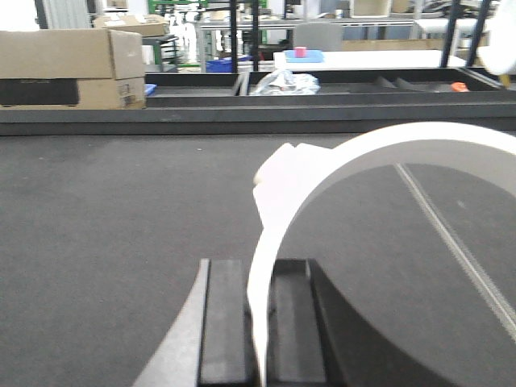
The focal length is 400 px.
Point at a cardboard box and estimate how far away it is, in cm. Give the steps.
Location: (49, 72)
Edge pixels: (71, 30), (72, 108)
Apparent size = sqrt((72 - 71)^2 + (108 - 30)^2) = 78 px
Real size ≈ 21.3 cm
Depth = focal length * real size / apparent size = 400 * 21.3 / 78 = 109.2 cm
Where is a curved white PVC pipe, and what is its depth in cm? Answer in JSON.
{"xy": [397, 143], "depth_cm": 15.0}
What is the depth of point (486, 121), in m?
1.101
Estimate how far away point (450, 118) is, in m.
1.085
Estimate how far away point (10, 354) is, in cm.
47.4
